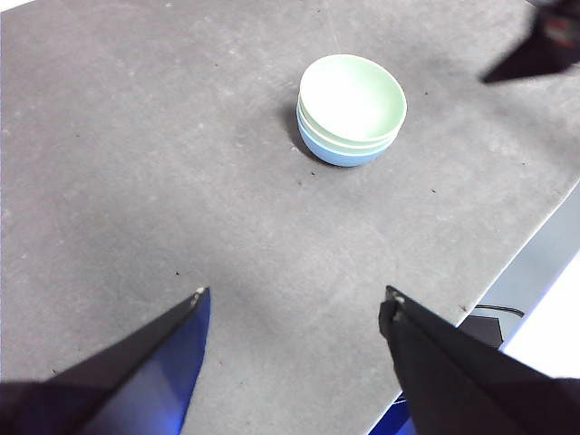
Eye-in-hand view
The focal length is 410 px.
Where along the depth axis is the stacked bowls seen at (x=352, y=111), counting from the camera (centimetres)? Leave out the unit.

57.0

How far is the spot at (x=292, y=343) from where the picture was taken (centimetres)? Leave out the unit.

44.1

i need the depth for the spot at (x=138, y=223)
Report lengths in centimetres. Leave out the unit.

48.9

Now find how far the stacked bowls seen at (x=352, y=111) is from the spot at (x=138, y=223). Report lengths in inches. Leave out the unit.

12.5

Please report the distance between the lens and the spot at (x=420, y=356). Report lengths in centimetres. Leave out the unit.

10.1

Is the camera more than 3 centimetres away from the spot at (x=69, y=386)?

yes

